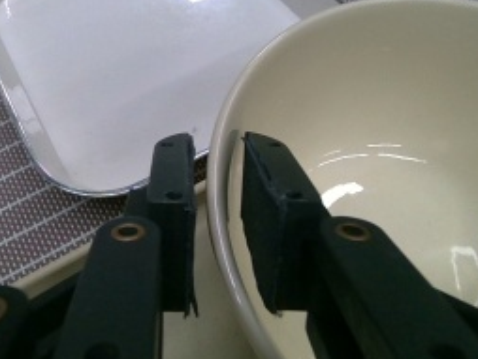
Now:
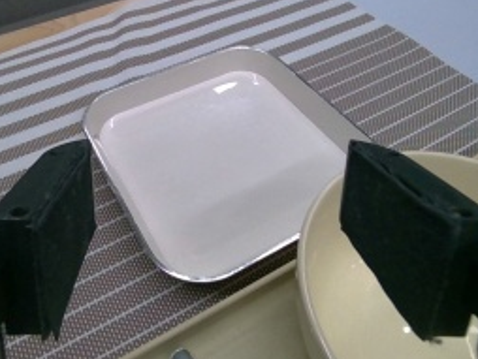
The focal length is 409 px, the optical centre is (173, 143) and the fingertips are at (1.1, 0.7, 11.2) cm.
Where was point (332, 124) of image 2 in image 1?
out of view
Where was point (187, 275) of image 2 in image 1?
[83, 188]
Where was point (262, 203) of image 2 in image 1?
[198, 97]
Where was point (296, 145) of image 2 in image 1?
[249, 25]
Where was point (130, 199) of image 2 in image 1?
[23, 99]
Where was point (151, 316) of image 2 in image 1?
[45, 238]
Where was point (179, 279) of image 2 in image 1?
[73, 194]
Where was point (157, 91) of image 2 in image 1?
out of view
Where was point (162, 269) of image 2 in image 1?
[54, 185]
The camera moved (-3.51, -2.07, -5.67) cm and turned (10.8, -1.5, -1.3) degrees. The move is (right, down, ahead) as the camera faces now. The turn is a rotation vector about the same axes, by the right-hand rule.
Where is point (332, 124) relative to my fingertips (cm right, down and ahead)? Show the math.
Match in image 1: out of view, so can't triangulate
Estimated depth ≈ 26.2 cm
Right of the camera = (x - centre x) * depth / focal length = (332 - 173) * 26.2 / 409 = 10.2 cm
Down from the camera = (y - centre y) * depth / focal length = (124 - 143) * 26.2 / 409 = -1.2 cm
From the fingertips = (right, down, depth) - fingertips = (10.2, -1.2, 26.2) - (1.1, 0.7, 11.2) = (9.1, -1.9, 15.0) cm
Would the fingertips close on that exact spot? no
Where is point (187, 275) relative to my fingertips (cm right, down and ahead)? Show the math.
Match in image 1: (83, 188)
Lens distortion: small
Without the rotation = (83, 188) rotated by (-10.8, 1.5, 1.3) degrees = (89, 266)
Disparity in x = 89 - 187 = -98 px
Pixels from centre = 89 - 173 = -84 px
Depth = (focal length * move right - pixels from centre * move ahead) / disparity = (409 * (-3.51) - (-84) * (-5.67)) / (-98) = (-1435.59 - 476.28) / (-98) = -1911.87 / (-98) = 19.5 cm
Right of the camera = (x - centre x) * depth / focal length = (187 - 173) * 19.5 / 409 = 0.7 cm
Down from the camera = (y - centre y) * depth / focal length = (275 - 143) * 19.5 / 409 = 6.3 cm
From the fingertips = (right, down, depth) - fingertips = (0.7, 6.3, 19.5) - (1.1, 0.7, 11.2) = (-0.4, 5.6, 8.3) cm
Would the fingertips close on that exact spot? no
